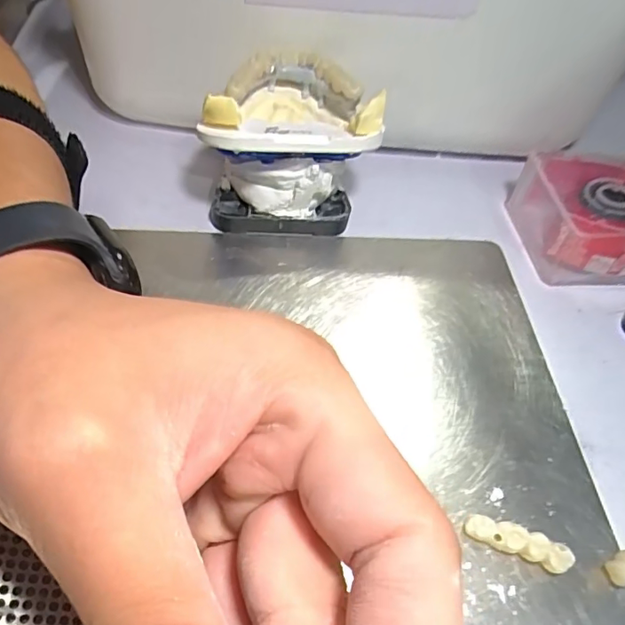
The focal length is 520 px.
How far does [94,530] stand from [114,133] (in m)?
0.293

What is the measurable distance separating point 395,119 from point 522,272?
10.8 centimetres

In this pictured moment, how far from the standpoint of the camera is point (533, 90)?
0.294m

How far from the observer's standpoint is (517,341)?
9.15 inches

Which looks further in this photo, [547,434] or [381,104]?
[381,104]

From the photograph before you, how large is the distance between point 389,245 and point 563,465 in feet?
0.414

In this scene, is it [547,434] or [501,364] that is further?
[501,364]

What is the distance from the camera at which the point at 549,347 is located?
23.5 centimetres

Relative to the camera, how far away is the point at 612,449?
0.664 feet

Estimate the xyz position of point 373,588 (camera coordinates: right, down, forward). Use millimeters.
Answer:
(10, 44, 78)

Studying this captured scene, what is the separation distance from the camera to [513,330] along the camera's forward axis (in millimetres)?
236

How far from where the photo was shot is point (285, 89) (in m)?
0.271

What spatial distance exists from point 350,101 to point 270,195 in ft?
0.168

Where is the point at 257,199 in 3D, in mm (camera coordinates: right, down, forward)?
(-28, -51, 258)

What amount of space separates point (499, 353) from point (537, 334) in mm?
23

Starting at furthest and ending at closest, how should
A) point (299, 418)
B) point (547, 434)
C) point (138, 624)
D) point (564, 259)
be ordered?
point (564, 259), point (547, 434), point (299, 418), point (138, 624)

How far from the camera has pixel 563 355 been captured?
0.762 feet

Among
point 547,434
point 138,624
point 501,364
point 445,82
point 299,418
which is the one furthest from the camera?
point 445,82

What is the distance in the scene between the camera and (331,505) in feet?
0.286

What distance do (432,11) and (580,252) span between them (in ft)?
0.404

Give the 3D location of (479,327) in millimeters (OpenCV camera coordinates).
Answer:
(69, 9, 234)

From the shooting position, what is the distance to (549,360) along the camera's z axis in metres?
0.230

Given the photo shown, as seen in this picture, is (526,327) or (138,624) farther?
(526,327)
